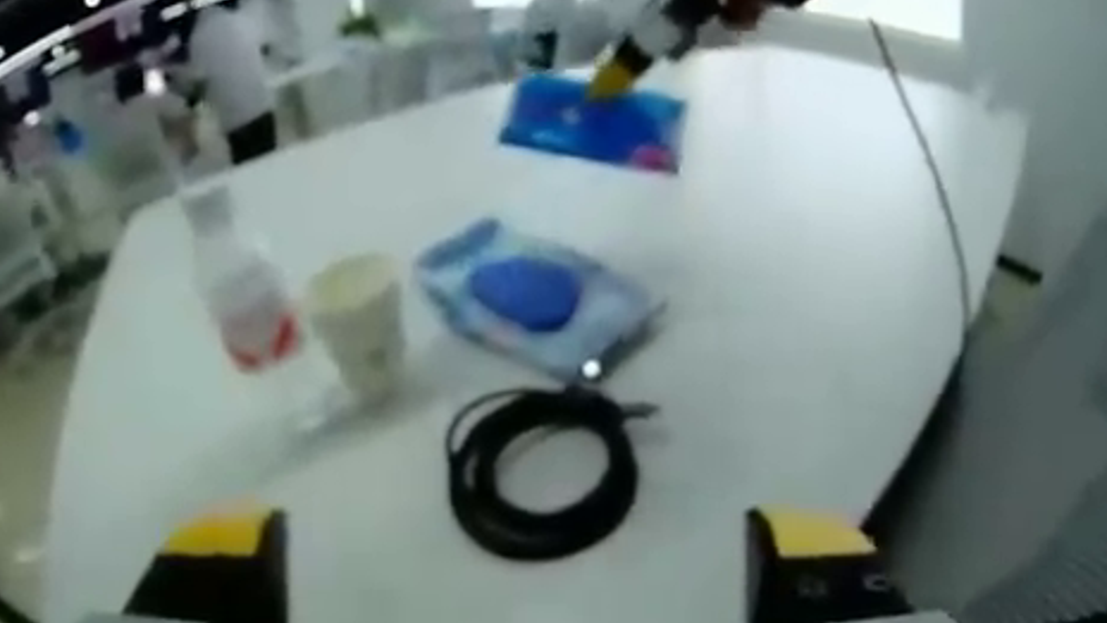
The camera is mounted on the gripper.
Turn the picture a quarter turn counterclockwise: would the blue tissue pack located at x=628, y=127 be below or above the paper cup?
above
Interpolating halfway from the paper cup toward the blue tissue pack, is the new point to the left or right of where you started?
right
